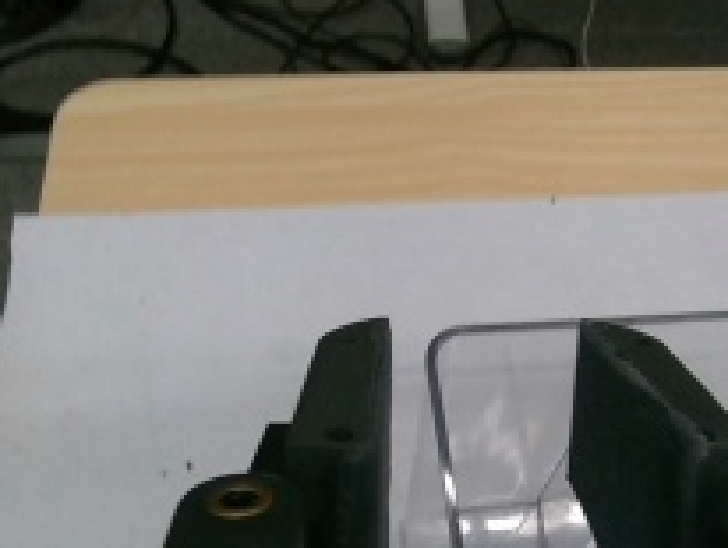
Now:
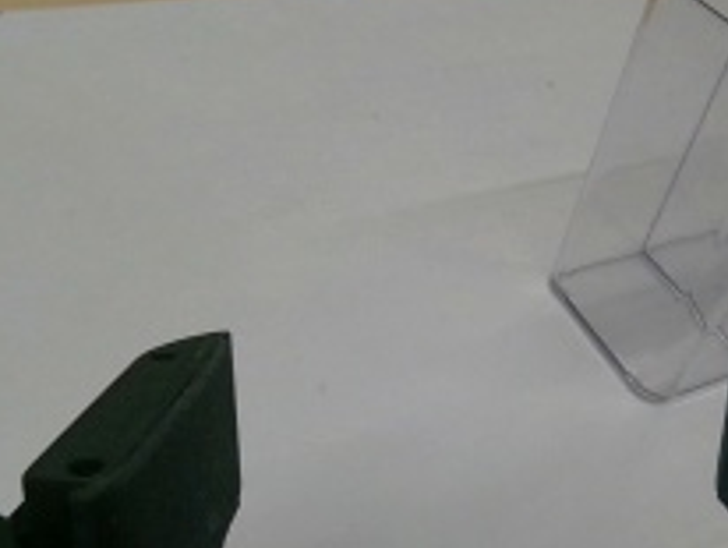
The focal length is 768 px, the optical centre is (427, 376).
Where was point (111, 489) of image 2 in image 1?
on the gripper
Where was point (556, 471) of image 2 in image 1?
out of view
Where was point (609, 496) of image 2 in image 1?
out of view
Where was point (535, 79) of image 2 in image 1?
out of view
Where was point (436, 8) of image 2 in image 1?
out of view
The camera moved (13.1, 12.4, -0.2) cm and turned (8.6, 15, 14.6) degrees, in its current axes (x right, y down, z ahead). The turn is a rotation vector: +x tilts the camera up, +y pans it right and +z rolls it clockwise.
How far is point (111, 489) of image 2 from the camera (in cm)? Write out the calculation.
In image 1: it moves with the camera, so can't triangulate
Depth by eye ≈ 6.9 cm
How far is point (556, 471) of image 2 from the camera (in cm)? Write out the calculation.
In image 1: out of view, so can't triangulate
Depth by eye ≈ 20.5 cm
